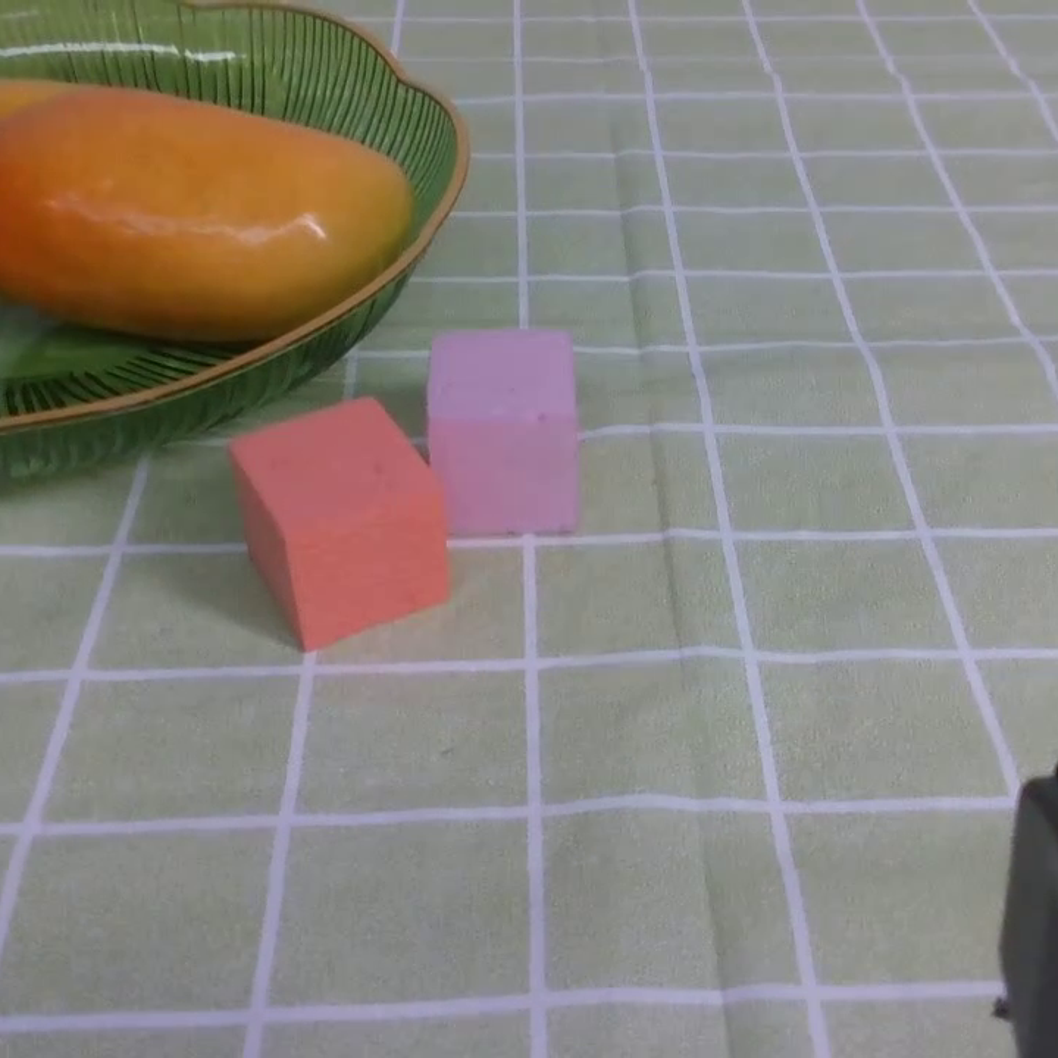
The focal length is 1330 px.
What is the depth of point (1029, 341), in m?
0.382
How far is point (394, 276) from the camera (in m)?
0.330
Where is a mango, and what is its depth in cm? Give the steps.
Pixel: (174, 218)
Edges: (147, 336), (194, 102)
Span in the image = √((194 − 147)² + (336 − 102)²) = 239 px
Real span ≈ 6.3 cm
Distance from the camera = focal length × real span ÷ span in the image = 1330 × 6.3 ÷ 239 = 35.1 cm
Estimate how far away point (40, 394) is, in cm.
35.7
